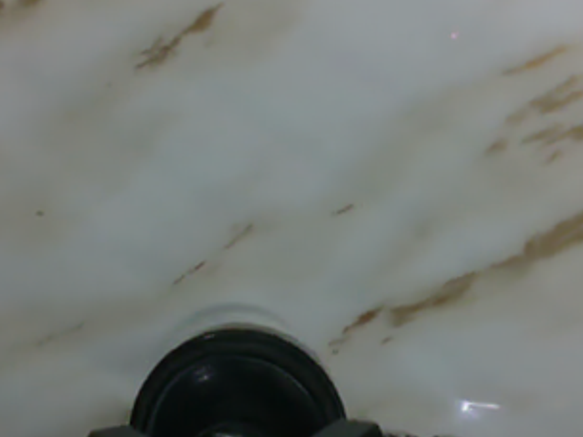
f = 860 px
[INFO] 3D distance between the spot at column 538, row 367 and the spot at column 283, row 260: 0.117m
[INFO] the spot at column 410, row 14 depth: 0.375m
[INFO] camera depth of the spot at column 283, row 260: 0.366m
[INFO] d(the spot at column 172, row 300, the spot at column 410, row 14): 0.160m
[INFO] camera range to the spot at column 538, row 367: 0.375m
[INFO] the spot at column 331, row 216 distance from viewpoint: 0.369m
